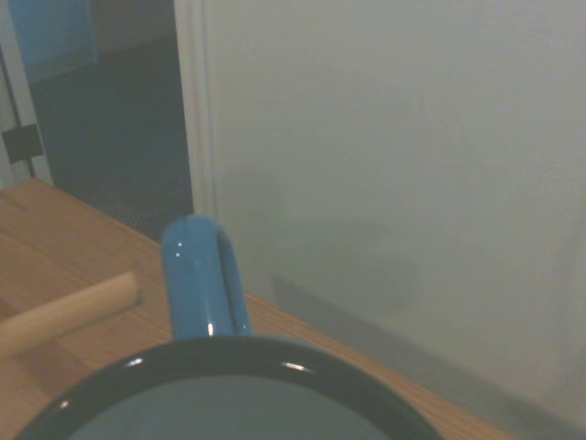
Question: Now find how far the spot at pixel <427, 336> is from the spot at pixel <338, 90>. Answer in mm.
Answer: About 317 millimeters

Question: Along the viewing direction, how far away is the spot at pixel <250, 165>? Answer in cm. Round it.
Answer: About 74 centimeters

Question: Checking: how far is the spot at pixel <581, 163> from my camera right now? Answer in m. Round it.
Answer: About 0.50 meters

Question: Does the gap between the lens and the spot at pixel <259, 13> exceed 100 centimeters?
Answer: No

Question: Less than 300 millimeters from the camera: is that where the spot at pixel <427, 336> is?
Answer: No

